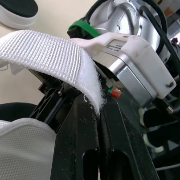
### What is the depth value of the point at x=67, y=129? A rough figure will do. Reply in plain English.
From where the picture was taken, the point at x=67, y=129 is about 0.07 meters away.

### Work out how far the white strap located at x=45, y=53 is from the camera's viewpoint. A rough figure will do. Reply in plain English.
The distance from the camera to the white strap located at x=45, y=53 comes out to 0.07 meters.

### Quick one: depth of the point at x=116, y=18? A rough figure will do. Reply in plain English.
The distance between the lens and the point at x=116, y=18 is 0.17 meters.

